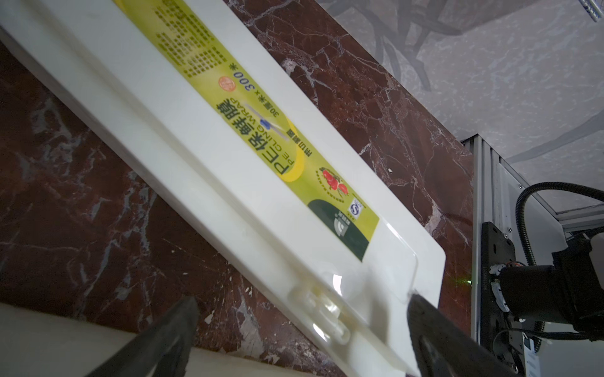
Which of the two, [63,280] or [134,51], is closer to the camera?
[134,51]

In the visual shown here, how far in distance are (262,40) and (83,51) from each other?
0.757ft

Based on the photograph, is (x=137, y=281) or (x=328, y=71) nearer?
(x=137, y=281)

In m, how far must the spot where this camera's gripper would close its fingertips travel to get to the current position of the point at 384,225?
0.08

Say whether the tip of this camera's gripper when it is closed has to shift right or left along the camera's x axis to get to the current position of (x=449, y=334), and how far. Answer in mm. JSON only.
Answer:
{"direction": "right", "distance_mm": 48}

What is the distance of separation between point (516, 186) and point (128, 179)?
68.5 centimetres

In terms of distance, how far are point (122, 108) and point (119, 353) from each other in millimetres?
99

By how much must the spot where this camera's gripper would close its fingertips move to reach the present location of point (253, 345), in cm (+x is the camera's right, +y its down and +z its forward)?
(-3.7, 6.6, 7.0)

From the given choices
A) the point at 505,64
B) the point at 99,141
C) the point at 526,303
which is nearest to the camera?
the point at 99,141

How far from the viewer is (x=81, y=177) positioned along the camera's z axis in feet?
0.51

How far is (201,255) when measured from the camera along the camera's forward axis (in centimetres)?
17.1

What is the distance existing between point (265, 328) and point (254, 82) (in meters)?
0.17

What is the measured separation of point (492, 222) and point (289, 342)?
41.1cm

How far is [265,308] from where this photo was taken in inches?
7.00

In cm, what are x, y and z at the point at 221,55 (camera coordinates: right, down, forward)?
(-4.9, -7.7, 13.2)

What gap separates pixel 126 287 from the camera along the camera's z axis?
5.74 inches

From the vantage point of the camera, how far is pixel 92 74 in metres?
0.10

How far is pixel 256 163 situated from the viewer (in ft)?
0.38

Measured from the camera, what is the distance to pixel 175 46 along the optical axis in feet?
0.39

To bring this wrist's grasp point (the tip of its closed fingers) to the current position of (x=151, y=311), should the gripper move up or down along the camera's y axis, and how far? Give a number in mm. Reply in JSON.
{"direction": "down", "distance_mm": 30}

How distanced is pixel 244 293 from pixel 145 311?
0.222 feet

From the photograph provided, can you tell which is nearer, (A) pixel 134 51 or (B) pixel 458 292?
(A) pixel 134 51

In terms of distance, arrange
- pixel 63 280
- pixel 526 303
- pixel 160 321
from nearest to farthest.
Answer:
pixel 160 321, pixel 63 280, pixel 526 303

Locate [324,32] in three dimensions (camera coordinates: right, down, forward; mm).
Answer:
(41, -246, 357)

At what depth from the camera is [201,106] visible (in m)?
0.11

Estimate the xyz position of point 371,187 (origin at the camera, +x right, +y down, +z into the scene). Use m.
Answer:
(0.051, 0.000, 0.152)

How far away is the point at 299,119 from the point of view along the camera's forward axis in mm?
143
